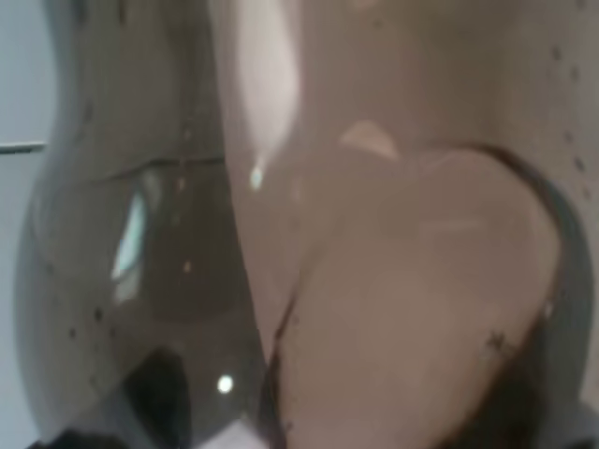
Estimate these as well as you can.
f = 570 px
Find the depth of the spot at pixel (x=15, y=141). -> 416 mm from the camera.
